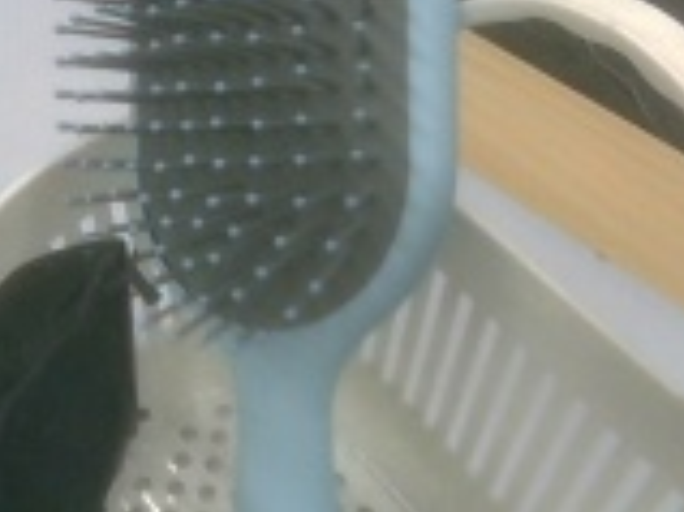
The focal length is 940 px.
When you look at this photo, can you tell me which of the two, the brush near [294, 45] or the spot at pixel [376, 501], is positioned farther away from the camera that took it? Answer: the spot at pixel [376, 501]
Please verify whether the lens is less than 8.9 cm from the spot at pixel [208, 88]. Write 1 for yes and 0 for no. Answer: 0
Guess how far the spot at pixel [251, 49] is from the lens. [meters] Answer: 0.153 m
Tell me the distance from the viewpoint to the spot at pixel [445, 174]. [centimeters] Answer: 15.5 cm
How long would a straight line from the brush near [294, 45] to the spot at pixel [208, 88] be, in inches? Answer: 0.7 in
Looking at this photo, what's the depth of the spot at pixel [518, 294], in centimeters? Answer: 18.7 cm
